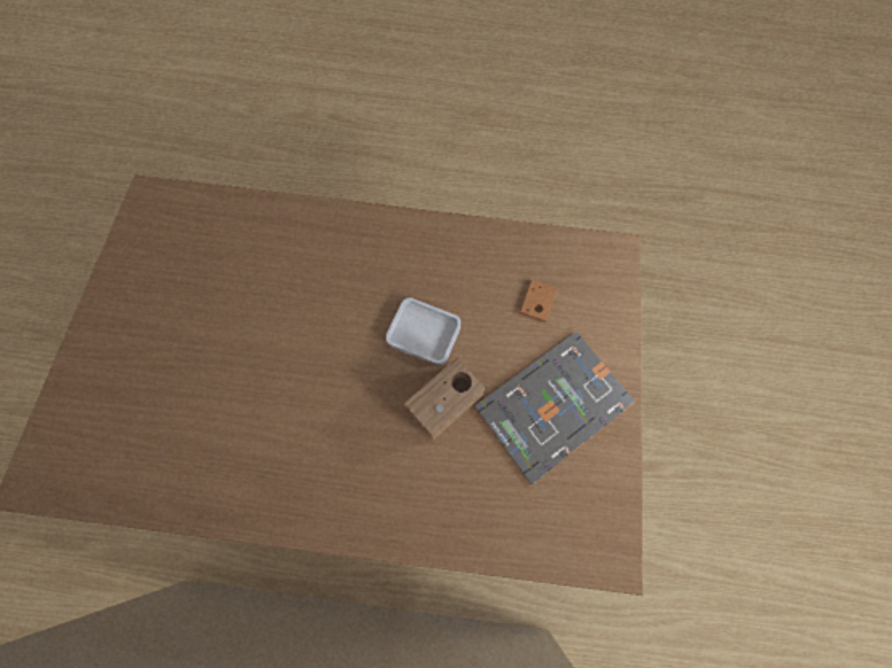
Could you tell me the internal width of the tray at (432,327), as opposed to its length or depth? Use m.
0.091
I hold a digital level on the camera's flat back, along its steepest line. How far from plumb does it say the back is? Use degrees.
73
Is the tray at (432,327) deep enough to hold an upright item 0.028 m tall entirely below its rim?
Nope.
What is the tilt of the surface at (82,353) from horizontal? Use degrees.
0
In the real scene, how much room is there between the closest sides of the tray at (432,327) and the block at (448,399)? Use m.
0.021
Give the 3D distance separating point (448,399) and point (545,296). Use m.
0.294
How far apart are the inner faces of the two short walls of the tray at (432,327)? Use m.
0.113
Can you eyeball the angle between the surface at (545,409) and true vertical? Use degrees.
90
